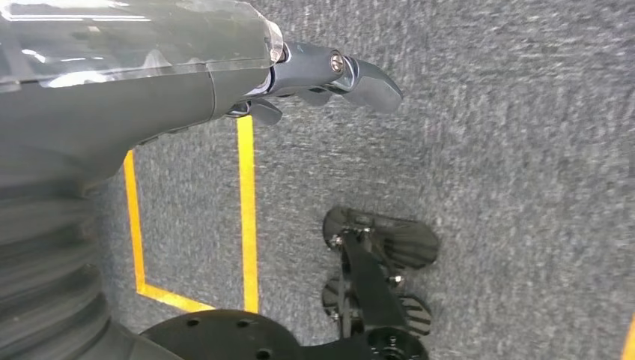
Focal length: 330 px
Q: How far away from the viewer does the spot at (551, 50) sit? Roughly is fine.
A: 14 inches.
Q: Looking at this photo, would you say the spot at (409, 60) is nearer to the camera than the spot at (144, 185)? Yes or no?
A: Yes.
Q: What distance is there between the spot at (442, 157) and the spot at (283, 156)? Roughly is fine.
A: 9 inches.
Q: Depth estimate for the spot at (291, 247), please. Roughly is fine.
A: 20 inches.
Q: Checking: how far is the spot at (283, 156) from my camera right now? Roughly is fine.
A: 19 inches.
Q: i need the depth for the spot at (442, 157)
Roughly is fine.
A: 16 inches.
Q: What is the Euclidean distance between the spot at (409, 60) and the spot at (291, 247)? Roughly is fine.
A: 12 inches.
